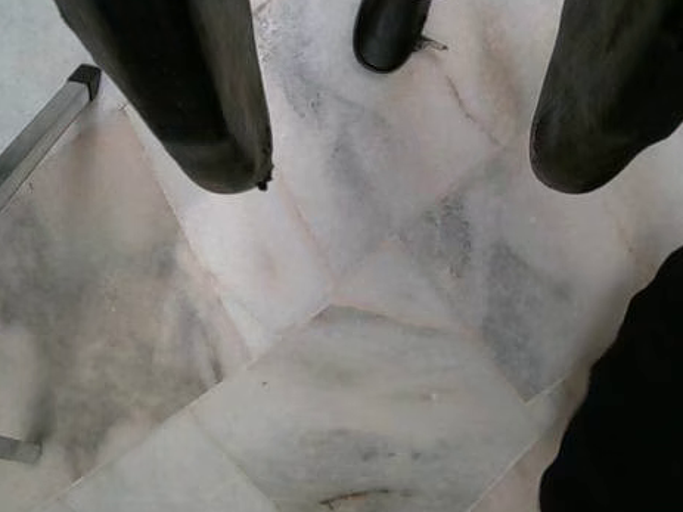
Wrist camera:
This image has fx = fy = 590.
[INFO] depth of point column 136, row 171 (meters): 0.648
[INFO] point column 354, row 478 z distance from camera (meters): 0.709
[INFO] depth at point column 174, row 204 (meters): 0.655
